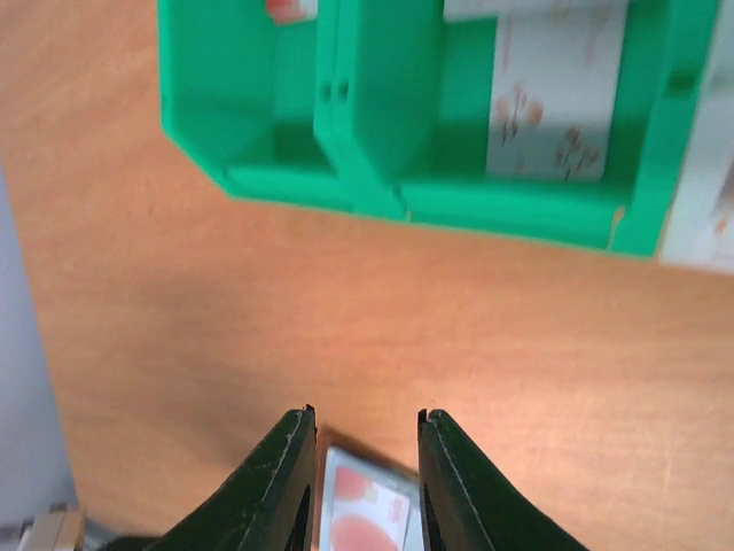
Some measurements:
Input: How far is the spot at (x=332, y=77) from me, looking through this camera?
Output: Approximately 7.1 in
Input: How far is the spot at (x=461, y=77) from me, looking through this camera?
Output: Approximately 8.9 in
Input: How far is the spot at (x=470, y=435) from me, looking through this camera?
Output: Approximately 10.4 in
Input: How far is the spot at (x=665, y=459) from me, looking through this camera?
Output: Approximately 8.2 in
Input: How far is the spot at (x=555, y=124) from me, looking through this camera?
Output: Approximately 8.1 in
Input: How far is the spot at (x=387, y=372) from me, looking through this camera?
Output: Approximately 11.4 in
